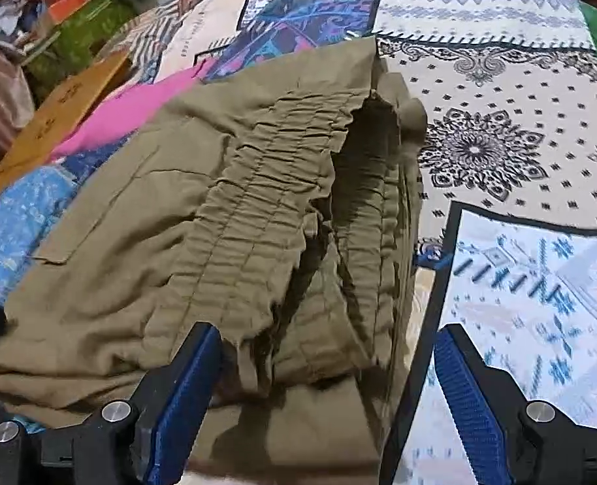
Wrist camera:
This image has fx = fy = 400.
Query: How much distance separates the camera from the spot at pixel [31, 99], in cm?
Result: Roughly 152.9 centimetres
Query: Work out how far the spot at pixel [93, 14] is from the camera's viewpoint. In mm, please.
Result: Roughly 1400 millimetres
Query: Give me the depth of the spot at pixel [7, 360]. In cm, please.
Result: Roughly 14.7 centimetres
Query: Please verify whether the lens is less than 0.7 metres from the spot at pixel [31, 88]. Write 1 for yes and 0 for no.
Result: 0
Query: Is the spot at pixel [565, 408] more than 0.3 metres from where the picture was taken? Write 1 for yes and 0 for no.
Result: 0
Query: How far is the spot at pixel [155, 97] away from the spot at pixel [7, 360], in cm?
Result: Roughly 43.8 centimetres
